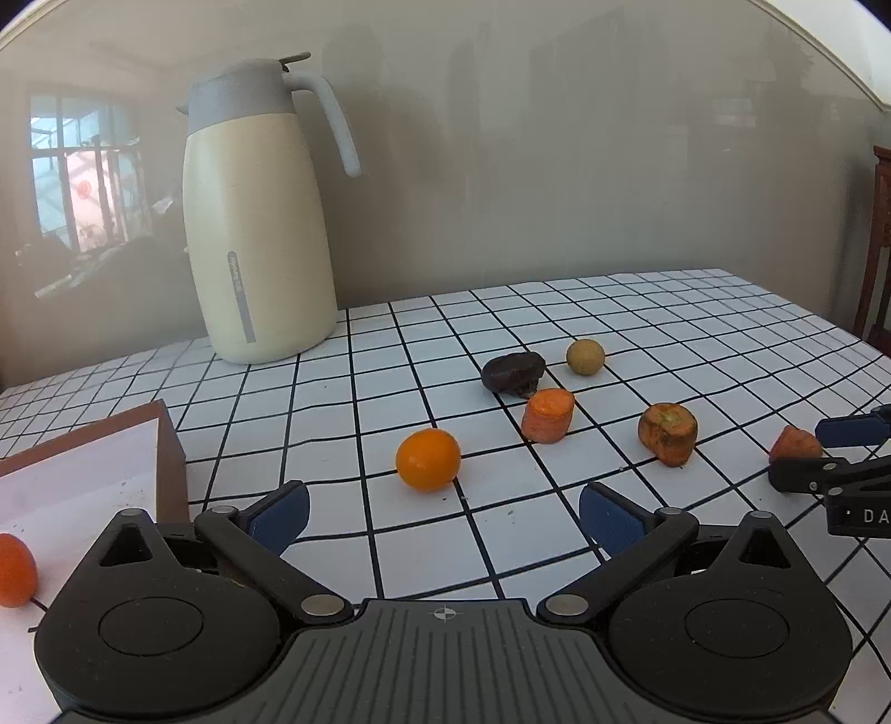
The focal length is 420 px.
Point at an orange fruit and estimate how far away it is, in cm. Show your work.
Location: (428, 456)
Opposite edges: (399, 474), (457, 445)
Size in the image = √((457 - 399)² + (474 - 445)²) = 65 px
True size ≈ 3.2 cm
Depth = focal length · true size / size in the image = 420 · 3.2 / 65 = 20.7 cm
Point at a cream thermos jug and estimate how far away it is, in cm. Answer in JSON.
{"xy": [251, 207], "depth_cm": 28.5}
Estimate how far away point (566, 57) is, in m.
0.384
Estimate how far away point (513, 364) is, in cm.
26.8
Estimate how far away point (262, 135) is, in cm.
26.7
